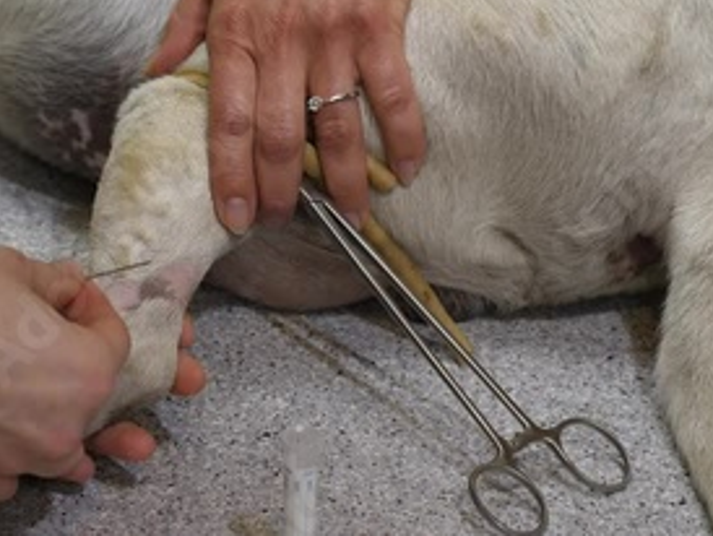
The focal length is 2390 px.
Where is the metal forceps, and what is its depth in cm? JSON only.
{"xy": [500, 443], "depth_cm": 86.8}
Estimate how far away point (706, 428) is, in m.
0.881
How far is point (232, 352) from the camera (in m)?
0.950
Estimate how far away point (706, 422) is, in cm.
88.2
